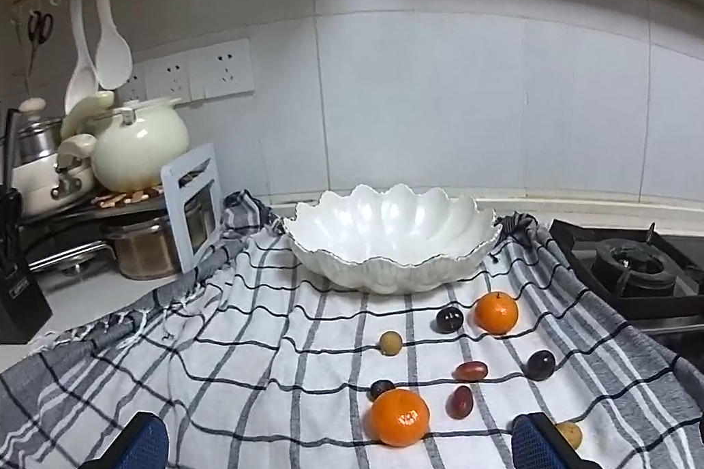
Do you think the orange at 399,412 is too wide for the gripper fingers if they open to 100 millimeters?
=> no
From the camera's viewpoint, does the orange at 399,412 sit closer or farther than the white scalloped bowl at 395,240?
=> closer
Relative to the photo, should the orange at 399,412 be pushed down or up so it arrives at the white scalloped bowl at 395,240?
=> up
